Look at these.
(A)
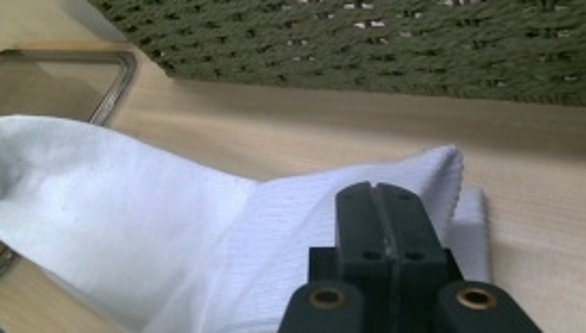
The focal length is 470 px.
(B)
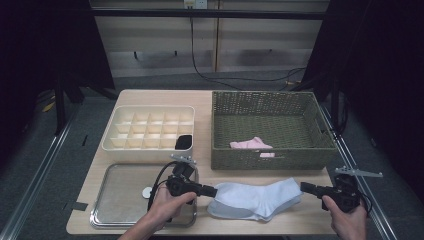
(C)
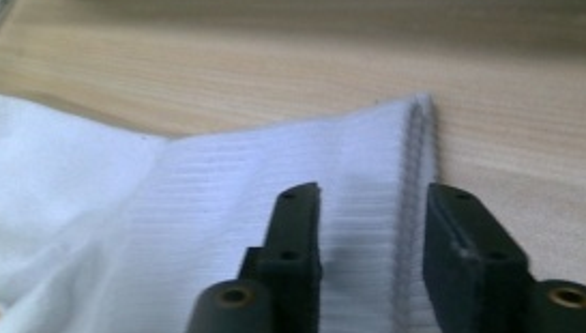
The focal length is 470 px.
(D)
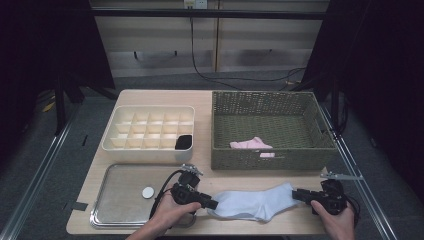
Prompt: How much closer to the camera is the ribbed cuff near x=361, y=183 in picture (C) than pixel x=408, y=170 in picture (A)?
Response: 4.3 cm

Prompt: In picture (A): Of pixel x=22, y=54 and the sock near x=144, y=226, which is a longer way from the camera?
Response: pixel x=22, y=54

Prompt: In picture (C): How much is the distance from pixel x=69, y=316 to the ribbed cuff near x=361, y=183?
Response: around 11.6 cm

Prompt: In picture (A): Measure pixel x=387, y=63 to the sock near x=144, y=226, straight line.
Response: around 13.6 cm

